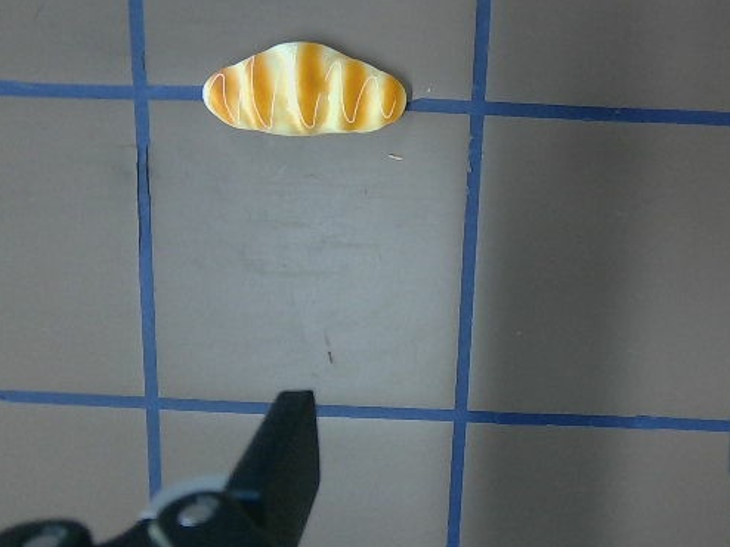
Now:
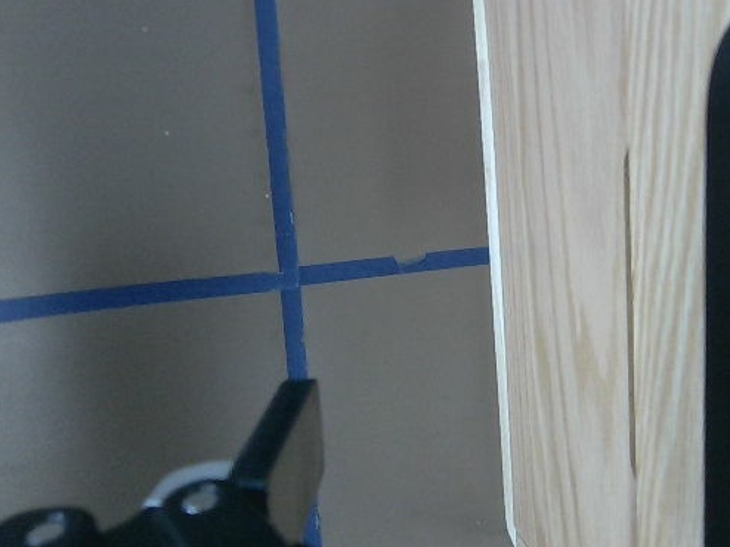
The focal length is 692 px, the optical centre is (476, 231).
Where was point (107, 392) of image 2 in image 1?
[683, 179]
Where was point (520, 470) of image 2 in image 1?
out of view
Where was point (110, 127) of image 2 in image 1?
[724, 7]
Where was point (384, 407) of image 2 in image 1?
out of view
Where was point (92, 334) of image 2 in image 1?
[684, 140]
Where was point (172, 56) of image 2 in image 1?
out of view
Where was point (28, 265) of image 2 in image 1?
[659, 89]
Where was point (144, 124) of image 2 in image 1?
out of view
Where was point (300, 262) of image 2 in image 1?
out of view
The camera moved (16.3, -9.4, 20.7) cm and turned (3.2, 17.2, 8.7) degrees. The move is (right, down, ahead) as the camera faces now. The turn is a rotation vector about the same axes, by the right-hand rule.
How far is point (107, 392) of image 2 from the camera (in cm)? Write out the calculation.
Match in image 1: (683, 179)
Lens distortion: small
With the camera's turn undone = (683, 179) rotated by (-3.2, -17.2, -8.7) degrees = (463, 205)
Disparity in x = 463 - 107 = 356 px
Pixels from centre = 463 - 476 = -13 px
Depth = (focal length × move right - pixels from centre × move ahead) / disparity = (692 × 16.3 - (-13) × 20.7) / 356 = (11279.6 - (-269.1)) / 356 = 11548.7 / 356 = 32.4 cm
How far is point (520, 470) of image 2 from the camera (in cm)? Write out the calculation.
Match in image 1: out of view, so can't triangulate
Estimated depth ≈ 36.5 cm
